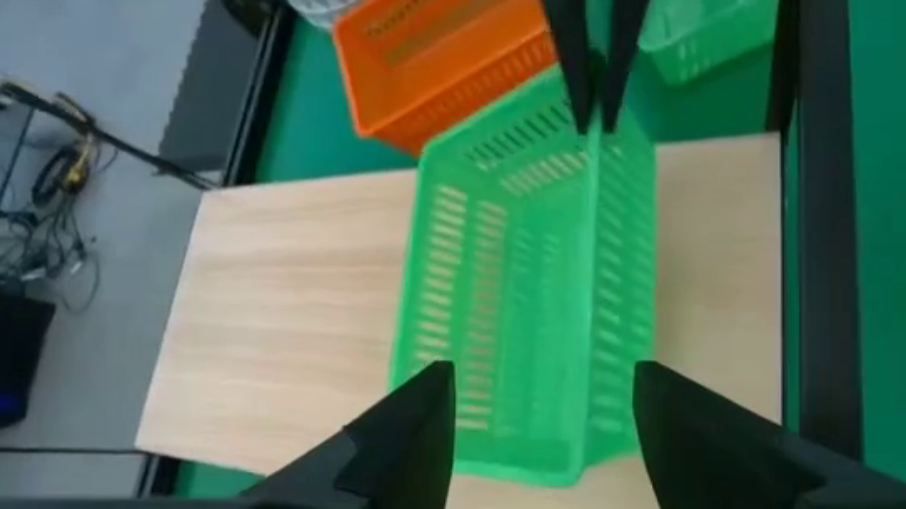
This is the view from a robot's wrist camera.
Input: depth check: moving the green basket at (528,302) to the orange basket at (437,49), does it go closer to the camera or farther from it? Return JSON.
Output: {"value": "farther"}
Input: To get the green basket at (528,302) onto the orange basket at (437,49), is the required image direction down or up? Return JSON.
Output: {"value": "up"}
Input: is the robot's gripper to the right of the orange basket at (437,49)? Return JSON.
Output: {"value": true}
